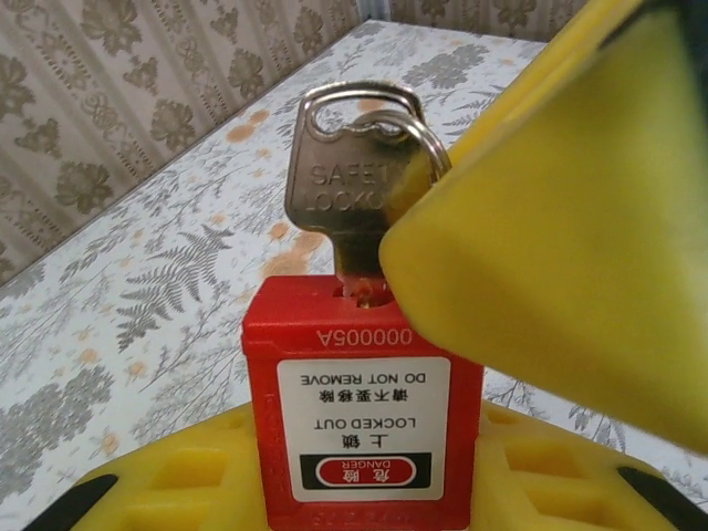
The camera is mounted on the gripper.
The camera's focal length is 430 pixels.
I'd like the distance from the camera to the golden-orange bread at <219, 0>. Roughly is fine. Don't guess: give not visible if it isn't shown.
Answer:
not visible
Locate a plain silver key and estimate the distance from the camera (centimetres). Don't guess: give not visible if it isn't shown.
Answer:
<337, 188>, 6 centimetres
